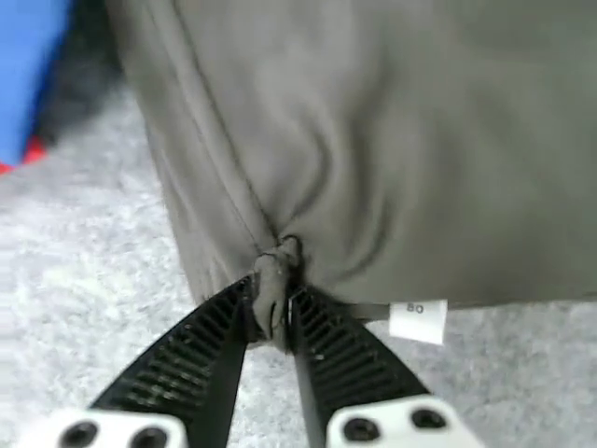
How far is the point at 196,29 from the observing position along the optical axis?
0.12 meters

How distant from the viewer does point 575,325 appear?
0.14 metres

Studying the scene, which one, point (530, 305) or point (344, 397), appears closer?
point (344, 397)

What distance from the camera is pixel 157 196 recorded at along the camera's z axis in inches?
5.25

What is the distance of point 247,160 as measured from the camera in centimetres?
12.3

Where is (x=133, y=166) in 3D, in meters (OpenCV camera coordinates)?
(-0.048, -0.016, 0.131)

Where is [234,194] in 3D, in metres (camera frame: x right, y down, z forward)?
(-0.016, -0.007, 0.123)

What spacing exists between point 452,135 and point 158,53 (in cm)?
8.7

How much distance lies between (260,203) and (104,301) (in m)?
0.06

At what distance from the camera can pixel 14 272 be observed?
0.14 m

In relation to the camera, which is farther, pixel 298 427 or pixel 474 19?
pixel 298 427

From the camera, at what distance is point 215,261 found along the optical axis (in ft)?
0.41

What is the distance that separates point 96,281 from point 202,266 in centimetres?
3.9

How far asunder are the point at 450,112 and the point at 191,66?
0.07m

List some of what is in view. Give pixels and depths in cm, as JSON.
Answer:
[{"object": "white label", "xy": [417, 320], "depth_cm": 13.8}]

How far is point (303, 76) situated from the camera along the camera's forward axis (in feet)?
0.39

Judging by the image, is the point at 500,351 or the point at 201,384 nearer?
the point at 201,384

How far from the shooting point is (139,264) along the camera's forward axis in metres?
0.14
